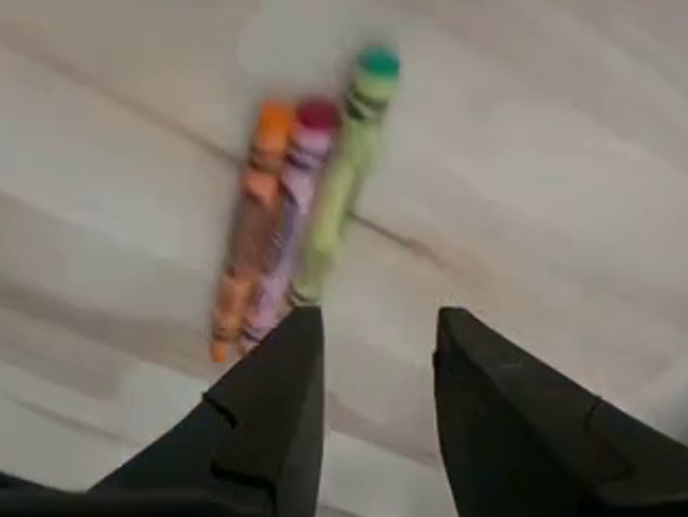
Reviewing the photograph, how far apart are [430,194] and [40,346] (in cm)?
13.1

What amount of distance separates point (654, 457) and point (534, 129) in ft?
0.326

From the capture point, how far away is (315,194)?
0.535 feet

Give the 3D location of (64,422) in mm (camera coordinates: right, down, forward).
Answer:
(-97, 56, 243)

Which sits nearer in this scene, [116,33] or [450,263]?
[116,33]

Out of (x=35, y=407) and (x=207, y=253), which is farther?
(x=35, y=407)

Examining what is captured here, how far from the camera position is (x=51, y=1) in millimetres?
140

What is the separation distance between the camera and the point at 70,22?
143mm

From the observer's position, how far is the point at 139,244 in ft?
0.604

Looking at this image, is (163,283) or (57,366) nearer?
(163,283)

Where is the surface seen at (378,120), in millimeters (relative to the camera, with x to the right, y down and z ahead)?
(7, -30, 151)

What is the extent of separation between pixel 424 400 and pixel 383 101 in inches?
4.19

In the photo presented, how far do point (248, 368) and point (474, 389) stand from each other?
28 millimetres

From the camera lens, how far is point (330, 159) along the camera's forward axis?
0.157 metres

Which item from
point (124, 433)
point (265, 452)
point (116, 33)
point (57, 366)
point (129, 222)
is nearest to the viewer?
point (265, 452)

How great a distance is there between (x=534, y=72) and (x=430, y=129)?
25mm

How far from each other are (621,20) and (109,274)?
14.0 centimetres

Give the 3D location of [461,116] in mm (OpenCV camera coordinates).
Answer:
(25, -31, 152)

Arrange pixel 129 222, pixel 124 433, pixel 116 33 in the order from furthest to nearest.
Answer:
pixel 124 433
pixel 129 222
pixel 116 33

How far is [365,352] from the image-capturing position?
20.6 cm

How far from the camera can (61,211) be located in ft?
0.585

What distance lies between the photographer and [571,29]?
0.449 ft

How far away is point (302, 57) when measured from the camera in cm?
14.5
